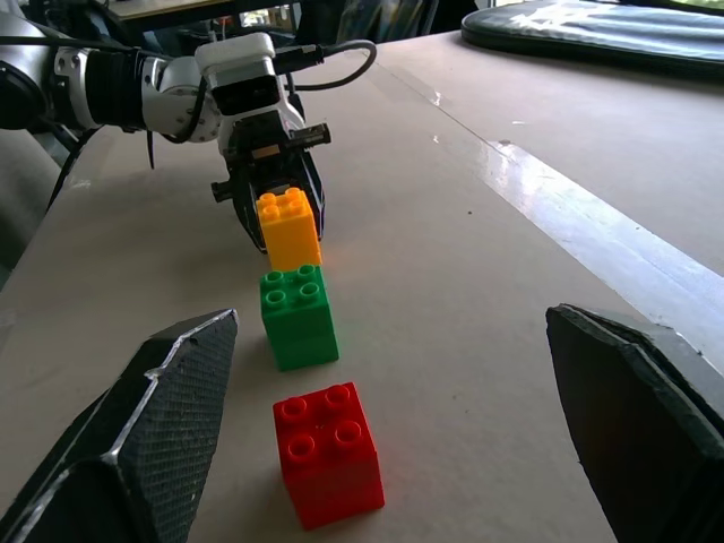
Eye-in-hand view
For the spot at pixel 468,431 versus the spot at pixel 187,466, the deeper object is the spot at pixel 468,431.
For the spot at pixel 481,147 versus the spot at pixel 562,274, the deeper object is the spot at pixel 481,147.
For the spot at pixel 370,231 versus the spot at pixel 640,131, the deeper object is the spot at pixel 640,131.
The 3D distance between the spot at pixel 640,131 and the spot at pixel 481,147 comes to 13.1 centimetres.
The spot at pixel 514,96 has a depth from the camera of 46.4 centimetres.
